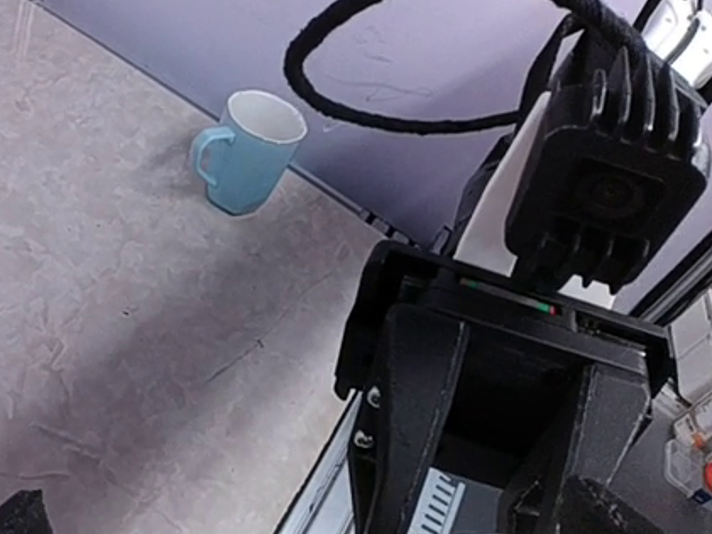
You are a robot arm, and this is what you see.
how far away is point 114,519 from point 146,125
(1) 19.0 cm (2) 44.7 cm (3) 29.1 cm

(2) 44.7 cm

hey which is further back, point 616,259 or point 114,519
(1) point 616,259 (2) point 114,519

(2) point 114,519

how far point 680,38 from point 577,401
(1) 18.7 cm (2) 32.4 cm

(2) 32.4 cm

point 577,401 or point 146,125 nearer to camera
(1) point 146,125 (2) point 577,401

(2) point 577,401

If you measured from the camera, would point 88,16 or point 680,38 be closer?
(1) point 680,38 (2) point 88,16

(1) point 680,38

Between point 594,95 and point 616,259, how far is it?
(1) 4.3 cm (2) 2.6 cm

(1) 4.3 cm

